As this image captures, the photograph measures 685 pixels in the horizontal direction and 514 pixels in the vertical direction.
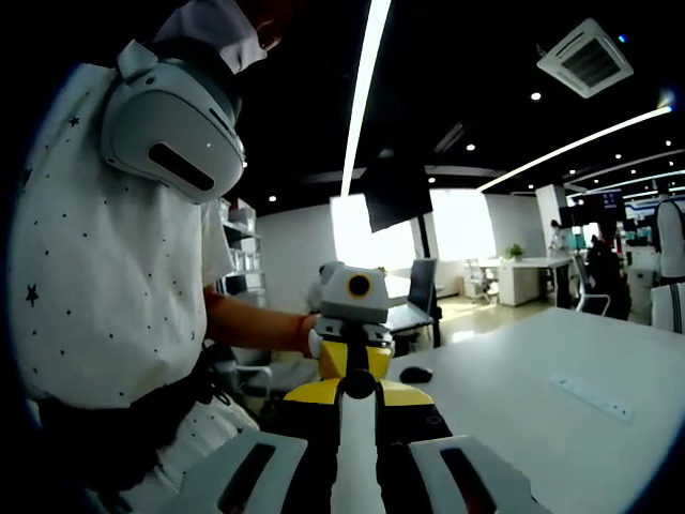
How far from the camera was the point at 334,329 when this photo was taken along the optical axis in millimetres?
224

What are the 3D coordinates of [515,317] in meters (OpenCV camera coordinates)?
(2.507, 0.661, 2.841)

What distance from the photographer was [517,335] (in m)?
0.73

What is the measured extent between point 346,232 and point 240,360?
341.4cm

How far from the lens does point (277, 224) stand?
14.127 feet

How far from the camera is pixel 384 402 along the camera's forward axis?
0.08 m

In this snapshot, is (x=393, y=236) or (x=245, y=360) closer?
(x=245, y=360)

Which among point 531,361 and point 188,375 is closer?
point 188,375

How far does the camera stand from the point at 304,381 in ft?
4.47

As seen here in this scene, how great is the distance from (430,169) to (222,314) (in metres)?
4.46

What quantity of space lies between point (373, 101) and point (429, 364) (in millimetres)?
2922

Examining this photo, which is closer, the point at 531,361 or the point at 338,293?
the point at 338,293

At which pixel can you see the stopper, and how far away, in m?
(358, 381), 0.113 m

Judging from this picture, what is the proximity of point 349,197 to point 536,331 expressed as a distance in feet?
13.68

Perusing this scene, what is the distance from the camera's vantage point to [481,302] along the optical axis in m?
4.06

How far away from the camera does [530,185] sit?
14.771ft

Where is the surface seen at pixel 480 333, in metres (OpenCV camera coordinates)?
(1.705, 0.791, 2.663)

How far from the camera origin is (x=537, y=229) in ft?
15.11
